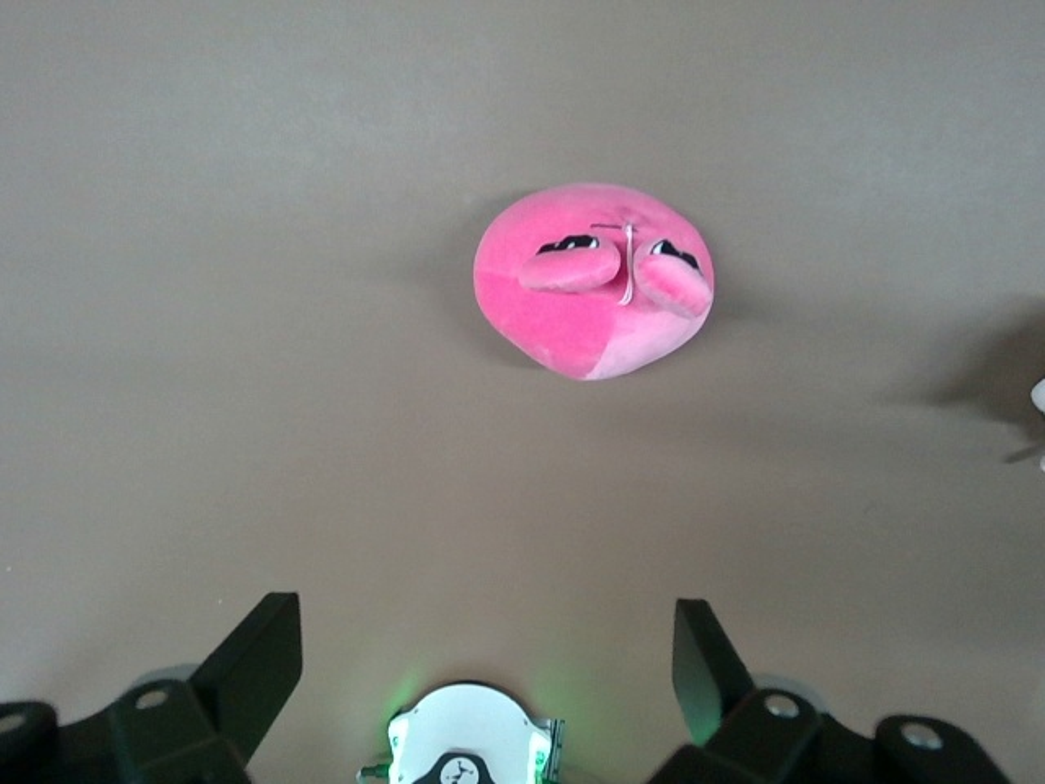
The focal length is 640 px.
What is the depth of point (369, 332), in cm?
58.6
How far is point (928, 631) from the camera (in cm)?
64.3
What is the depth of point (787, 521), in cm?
61.7
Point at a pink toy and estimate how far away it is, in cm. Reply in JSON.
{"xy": [593, 276], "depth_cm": 37.5}
